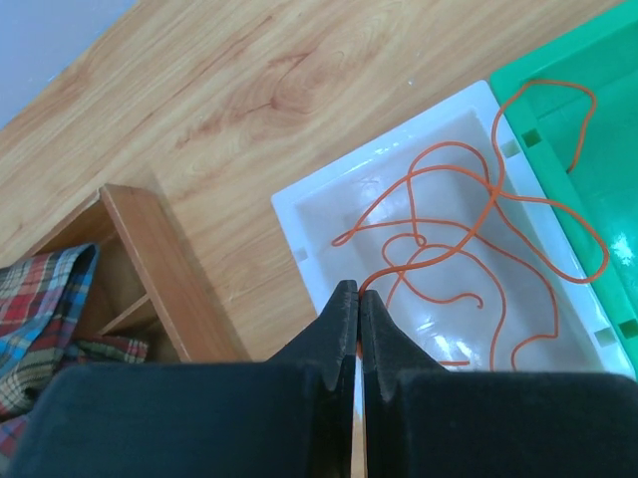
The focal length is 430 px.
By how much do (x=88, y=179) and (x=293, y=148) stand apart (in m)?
0.196

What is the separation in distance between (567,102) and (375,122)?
11.8 centimetres

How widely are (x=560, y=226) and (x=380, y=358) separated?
12.9cm

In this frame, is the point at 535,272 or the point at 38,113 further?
the point at 38,113

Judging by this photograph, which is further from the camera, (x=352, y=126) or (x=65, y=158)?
(x=65, y=158)

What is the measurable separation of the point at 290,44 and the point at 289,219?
0.161 m

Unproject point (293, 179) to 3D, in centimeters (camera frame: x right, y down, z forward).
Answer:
(-1.7, -4.2, 31.2)

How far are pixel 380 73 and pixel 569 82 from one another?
125mm

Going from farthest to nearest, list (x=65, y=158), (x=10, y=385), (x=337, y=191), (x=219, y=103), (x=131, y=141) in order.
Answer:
1. (x=65, y=158)
2. (x=131, y=141)
3. (x=219, y=103)
4. (x=10, y=385)
5. (x=337, y=191)

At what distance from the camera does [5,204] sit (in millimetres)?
429

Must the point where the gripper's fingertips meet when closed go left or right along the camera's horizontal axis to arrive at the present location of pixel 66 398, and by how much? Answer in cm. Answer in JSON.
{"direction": "left", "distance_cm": 3.4}

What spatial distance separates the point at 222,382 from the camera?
0.114 feet

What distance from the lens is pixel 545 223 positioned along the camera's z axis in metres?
0.174

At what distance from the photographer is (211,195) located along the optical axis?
1.113 ft

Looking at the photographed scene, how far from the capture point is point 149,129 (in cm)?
36.5

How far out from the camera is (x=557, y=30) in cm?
24.6

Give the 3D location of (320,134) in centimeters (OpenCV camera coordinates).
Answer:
(0.2, -7.3, 30.5)

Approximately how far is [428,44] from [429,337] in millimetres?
190

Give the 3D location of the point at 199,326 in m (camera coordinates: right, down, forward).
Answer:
(-0.082, 0.061, 0.308)

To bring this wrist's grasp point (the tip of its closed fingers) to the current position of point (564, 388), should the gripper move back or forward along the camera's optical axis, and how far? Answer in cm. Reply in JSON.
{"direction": "back", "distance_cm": 11.7}

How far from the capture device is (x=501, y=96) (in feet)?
0.600

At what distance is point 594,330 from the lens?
0.165 metres

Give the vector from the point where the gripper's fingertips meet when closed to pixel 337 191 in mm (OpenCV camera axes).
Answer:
(-5, -44, 73)

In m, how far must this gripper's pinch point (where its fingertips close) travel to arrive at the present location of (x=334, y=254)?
0.089

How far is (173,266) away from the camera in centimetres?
32.5

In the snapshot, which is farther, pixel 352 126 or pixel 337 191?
pixel 352 126

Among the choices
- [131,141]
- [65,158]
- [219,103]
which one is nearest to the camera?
[219,103]
